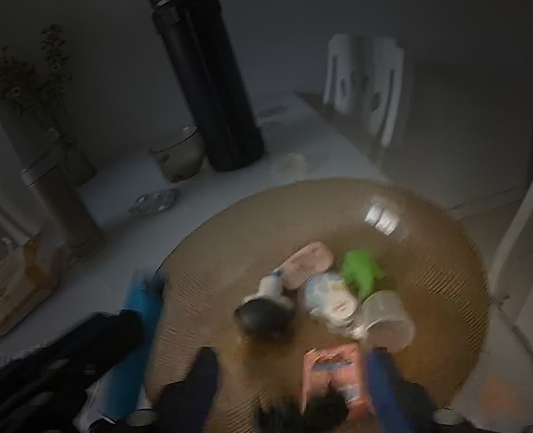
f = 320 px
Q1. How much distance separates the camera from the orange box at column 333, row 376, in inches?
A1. It's about 7.8 in away.

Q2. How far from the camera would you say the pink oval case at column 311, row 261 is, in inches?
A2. I'd estimate 12.2 in.

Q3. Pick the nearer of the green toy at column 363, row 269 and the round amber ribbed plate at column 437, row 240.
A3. the round amber ribbed plate

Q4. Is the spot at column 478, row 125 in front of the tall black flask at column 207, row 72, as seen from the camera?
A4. No

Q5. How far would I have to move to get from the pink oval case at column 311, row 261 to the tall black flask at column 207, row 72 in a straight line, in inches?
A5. About 13.0 in, straight-line.

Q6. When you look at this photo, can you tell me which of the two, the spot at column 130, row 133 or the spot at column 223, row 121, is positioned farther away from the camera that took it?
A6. Looks like the spot at column 130, row 133.

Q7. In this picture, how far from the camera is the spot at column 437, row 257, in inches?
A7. Roughly 8.8 in from the viewpoint.

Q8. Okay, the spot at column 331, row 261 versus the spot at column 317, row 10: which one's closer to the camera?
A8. The spot at column 331, row 261 is in front.

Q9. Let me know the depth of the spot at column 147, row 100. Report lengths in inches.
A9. It's about 34.9 in away.

